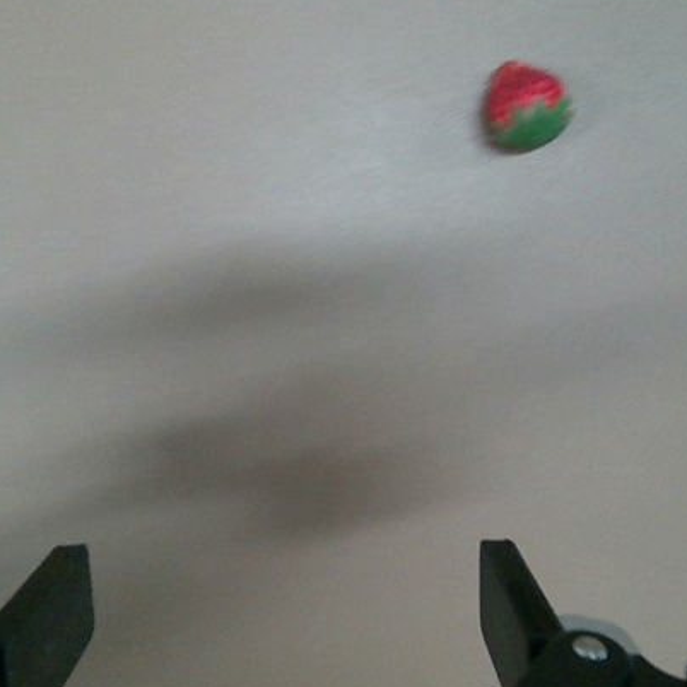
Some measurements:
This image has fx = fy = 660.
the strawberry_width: 3.3 cm.
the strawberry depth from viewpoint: 26.6 cm.
